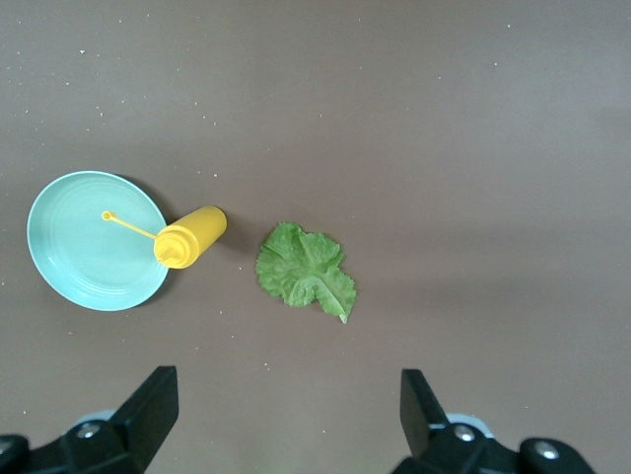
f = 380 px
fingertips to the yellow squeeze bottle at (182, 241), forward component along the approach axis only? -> The approach depth from the fingertips to the yellow squeeze bottle at (182, 241) is about 23.5 cm.
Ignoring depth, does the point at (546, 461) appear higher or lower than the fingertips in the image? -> In the image, the point at (546, 461) appears lower than the fingertips.
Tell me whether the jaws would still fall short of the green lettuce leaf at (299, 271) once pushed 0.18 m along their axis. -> Yes
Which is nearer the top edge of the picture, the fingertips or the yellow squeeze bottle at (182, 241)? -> The yellow squeeze bottle at (182, 241) is nearer the top of the picture than the fingertips.
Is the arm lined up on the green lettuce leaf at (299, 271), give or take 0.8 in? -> No
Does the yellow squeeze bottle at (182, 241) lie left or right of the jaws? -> To center on the yellow squeeze bottle at (182, 241), the arm must translate left.
